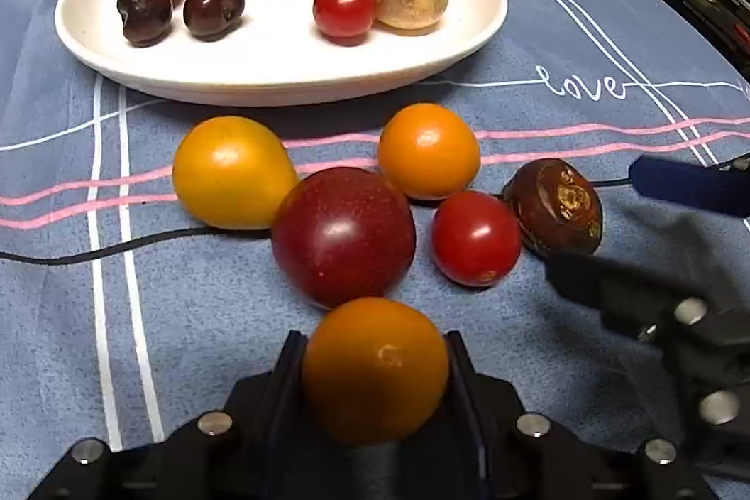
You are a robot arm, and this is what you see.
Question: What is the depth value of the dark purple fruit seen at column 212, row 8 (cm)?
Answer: ~18.1 centimetres

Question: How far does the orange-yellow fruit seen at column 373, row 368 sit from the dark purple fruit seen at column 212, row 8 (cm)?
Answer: ~18.0 centimetres

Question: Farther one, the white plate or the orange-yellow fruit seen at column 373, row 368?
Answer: the white plate

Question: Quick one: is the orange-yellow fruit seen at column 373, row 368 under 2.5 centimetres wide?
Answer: no

